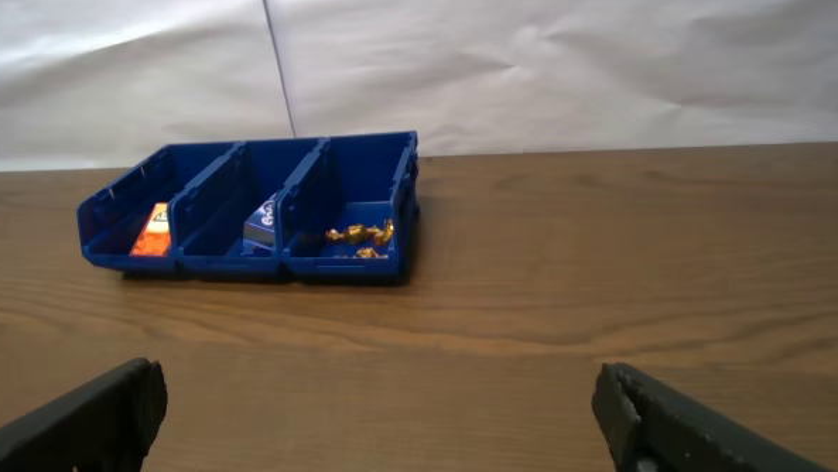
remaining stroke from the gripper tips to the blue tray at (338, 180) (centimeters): 38.2
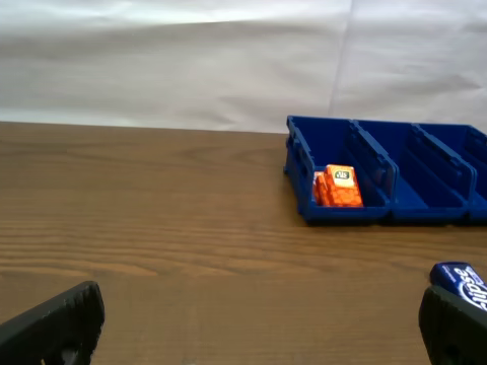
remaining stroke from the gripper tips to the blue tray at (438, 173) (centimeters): 33.7
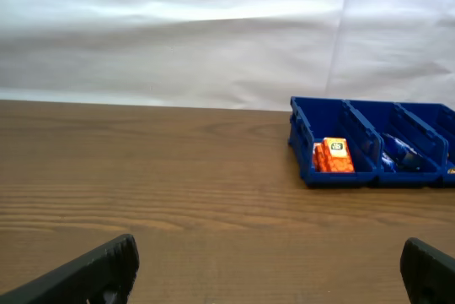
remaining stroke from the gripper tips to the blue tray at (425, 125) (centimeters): 34.0
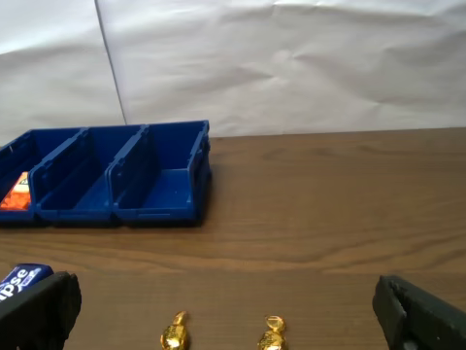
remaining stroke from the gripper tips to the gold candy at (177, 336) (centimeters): 8.9
